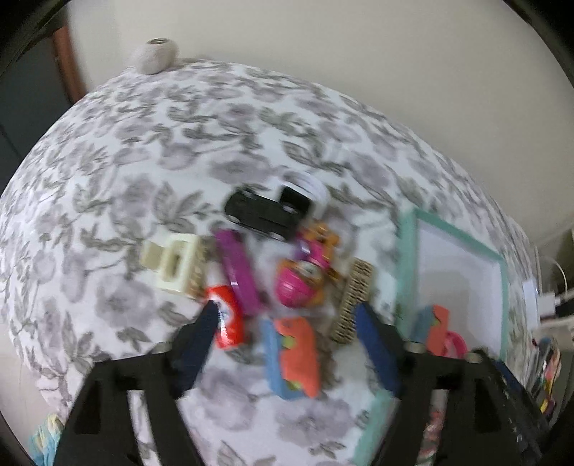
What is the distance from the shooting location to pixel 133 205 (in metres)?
0.205

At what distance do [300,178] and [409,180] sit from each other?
0.177 meters

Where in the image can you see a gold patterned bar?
(353, 301)

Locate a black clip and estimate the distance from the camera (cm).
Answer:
[266,211], 19.9 cm

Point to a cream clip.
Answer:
[172,265]

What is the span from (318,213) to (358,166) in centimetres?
11.7

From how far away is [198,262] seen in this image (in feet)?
0.576

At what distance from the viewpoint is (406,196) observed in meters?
0.269

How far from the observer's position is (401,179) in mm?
281

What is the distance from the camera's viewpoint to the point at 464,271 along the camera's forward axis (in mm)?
238

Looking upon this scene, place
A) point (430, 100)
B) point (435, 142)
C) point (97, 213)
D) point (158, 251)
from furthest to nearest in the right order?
1. point (435, 142)
2. point (430, 100)
3. point (97, 213)
4. point (158, 251)

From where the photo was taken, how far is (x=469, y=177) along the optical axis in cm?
33.8

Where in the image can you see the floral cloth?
[144, 150]

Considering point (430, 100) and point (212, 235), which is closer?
point (212, 235)

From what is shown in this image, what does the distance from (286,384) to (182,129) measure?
331mm

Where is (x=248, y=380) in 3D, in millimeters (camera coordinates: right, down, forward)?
(-32, 114, 162)

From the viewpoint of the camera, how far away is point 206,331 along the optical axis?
80mm

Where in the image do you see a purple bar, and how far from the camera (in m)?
(239, 272), 0.188 m

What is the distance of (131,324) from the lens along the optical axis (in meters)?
0.161

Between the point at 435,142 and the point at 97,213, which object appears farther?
the point at 435,142

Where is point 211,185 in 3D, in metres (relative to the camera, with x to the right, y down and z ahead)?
(-0.083, -0.068, 0.229)

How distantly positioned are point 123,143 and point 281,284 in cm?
31.1
